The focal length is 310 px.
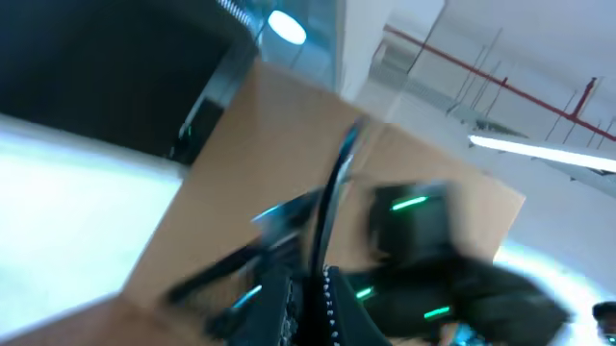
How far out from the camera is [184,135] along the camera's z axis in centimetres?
82.7

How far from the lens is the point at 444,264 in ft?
0.77

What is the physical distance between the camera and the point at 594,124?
260.1 centimetres

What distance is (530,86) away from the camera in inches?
109.26

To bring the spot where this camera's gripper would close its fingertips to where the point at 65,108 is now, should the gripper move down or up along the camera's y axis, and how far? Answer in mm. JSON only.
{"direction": "up", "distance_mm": 146}

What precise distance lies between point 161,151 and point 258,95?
0.955 ft

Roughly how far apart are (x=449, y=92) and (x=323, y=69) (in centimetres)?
141.9

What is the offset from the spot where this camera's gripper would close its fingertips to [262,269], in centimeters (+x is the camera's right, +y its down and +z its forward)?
(-3.1, 3.1, 11.3)

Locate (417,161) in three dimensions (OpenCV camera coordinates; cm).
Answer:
(28.3, -3.0, 82.7)

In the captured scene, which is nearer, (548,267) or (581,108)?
(581,108)

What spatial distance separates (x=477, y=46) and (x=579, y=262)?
2.29 m

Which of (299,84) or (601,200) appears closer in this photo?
(299,84)

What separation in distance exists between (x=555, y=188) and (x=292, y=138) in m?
3.27

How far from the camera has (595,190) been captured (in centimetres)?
298.0

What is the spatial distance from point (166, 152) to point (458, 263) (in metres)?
0.75

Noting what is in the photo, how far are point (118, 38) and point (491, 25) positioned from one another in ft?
9.24

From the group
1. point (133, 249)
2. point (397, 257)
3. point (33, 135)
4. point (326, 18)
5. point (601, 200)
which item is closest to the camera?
point (397, 257)

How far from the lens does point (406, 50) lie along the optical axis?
2931mm

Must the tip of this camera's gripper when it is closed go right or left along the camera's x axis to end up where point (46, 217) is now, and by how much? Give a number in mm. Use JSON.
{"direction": "left", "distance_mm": 429}

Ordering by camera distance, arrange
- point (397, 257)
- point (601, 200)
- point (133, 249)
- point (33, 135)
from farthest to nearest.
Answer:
1. point (601, 200)
2. point (133, 249)
3. point (33, 135)
4. point (397, 257)

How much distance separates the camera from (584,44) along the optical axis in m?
2.27

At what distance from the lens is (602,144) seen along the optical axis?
2580mm

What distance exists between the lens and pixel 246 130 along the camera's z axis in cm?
85.7

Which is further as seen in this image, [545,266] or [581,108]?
[545,266]

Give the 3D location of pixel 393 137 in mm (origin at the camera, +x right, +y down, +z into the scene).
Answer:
(221, -94, 832)

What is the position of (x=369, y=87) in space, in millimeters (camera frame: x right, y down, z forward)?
(607, -879, 3219)

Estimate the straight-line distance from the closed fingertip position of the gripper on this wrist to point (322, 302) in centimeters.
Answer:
1.1
